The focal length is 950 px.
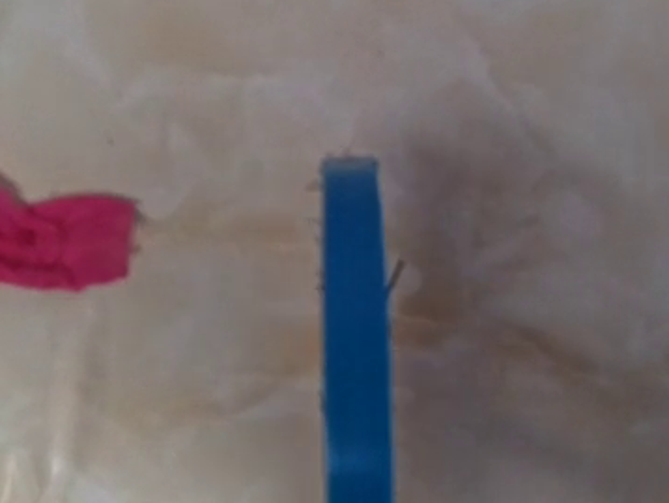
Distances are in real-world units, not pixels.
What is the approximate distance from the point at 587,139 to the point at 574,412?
6.4 centimetres

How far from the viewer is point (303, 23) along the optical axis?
0.676 feet

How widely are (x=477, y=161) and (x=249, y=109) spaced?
53 millimetres

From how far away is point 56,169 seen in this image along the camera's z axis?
19.4cm

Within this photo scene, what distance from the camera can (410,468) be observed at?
0.209m

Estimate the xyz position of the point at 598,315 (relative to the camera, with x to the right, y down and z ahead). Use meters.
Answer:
(0.062, 0.015, 0.219)

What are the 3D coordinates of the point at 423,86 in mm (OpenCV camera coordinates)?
(20, -37, 211)

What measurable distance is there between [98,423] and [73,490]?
1.5 cm

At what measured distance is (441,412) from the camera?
0.210m

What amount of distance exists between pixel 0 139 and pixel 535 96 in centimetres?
12.0

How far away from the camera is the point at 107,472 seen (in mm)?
195

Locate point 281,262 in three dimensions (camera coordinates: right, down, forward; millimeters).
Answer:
(-11, 2, 204)

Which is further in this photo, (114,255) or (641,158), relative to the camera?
(641,158)

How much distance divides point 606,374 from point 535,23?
8.4 centimetres

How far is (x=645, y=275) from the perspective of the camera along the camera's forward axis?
0.222m

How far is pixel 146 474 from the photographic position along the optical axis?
0.196 metres

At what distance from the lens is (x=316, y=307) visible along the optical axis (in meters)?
0.205

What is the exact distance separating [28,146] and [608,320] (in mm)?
136

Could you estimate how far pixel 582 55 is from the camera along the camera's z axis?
0.220m

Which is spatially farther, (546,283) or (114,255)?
(546,283)
